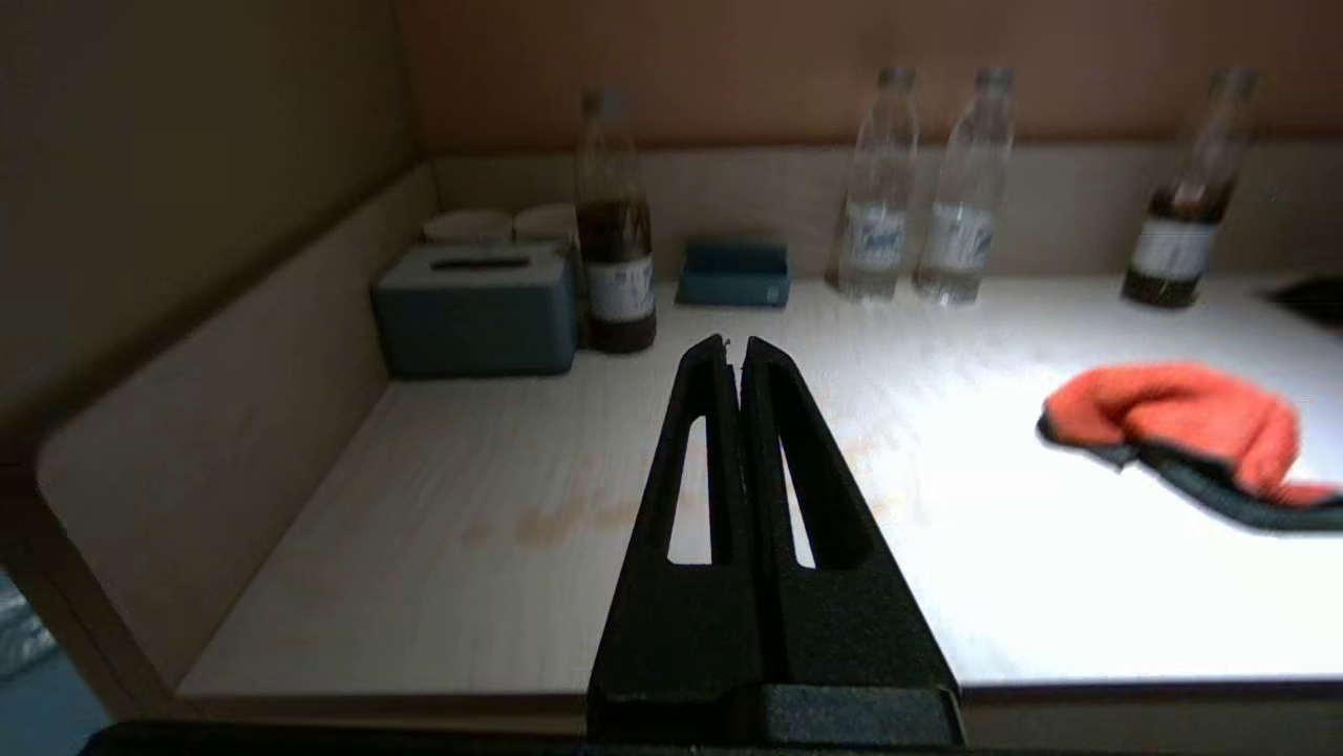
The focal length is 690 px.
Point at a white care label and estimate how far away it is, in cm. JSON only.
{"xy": [1172, 243], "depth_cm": 67.9}
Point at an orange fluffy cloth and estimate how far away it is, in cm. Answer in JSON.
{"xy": [1163, 413], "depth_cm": 48.3}
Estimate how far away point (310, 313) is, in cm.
47.9
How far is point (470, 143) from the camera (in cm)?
72.0
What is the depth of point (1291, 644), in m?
0.363
